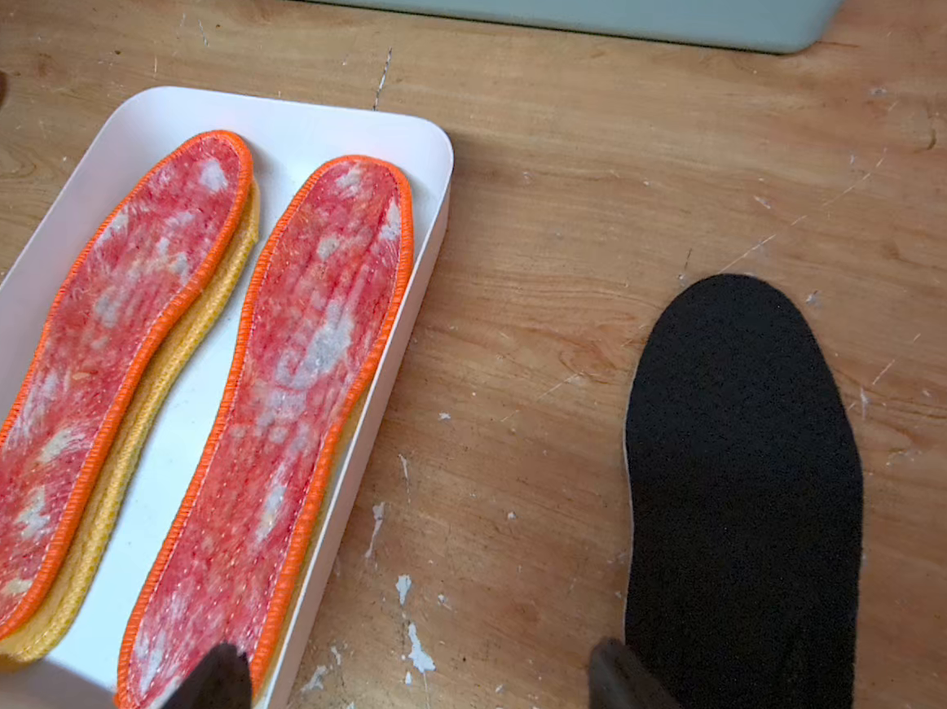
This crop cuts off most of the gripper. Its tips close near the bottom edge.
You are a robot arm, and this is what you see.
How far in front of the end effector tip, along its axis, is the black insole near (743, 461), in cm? about 10.8 cm
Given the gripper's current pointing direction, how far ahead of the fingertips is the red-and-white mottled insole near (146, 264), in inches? about 7.6 in
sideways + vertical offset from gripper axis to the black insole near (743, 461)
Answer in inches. 4.9 in to the right, 1.5 in down
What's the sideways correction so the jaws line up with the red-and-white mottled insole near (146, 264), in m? 0.132 m to the left
